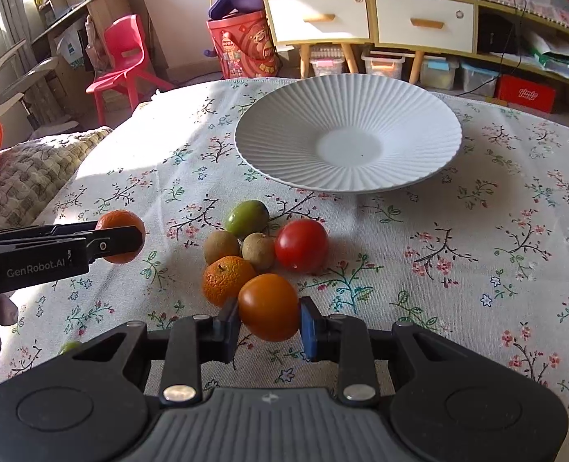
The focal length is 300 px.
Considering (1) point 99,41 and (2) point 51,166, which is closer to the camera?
(2) point 51,166

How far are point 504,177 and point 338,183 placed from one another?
0.593ft

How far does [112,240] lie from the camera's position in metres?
0.148

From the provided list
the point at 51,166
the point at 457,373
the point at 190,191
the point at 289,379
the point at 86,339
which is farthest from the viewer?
the point at 51,166

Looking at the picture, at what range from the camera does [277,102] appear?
31.3cm

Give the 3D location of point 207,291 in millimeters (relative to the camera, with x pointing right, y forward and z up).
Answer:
(-50, 190, -39)

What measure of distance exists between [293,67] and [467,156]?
1.222 meters

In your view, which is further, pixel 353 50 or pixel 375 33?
pixel 353 50

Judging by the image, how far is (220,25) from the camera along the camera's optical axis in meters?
1.011

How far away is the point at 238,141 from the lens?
0.857 ft

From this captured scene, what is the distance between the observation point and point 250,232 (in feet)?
0.745

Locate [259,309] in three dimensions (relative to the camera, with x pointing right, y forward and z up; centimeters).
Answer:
(-1.0, 12.6, -3.3)

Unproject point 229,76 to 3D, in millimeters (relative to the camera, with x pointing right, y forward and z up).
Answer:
(-233, 1200, 680)

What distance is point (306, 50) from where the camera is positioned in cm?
106.0

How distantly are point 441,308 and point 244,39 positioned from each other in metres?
1.235

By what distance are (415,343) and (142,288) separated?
20.7cm

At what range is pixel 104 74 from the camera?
4.088 ft

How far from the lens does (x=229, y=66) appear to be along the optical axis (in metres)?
1.148

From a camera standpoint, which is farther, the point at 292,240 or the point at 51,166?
the point at 51,166

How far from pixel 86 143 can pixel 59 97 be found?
1774mm

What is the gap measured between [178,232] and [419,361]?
22.5cm

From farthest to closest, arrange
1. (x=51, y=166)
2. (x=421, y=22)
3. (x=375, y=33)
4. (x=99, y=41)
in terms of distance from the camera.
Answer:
(x=99, y=41) → (x=375, y=33) → (x=421, y=22) → (x=51, y=166)

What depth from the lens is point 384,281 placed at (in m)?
0.191
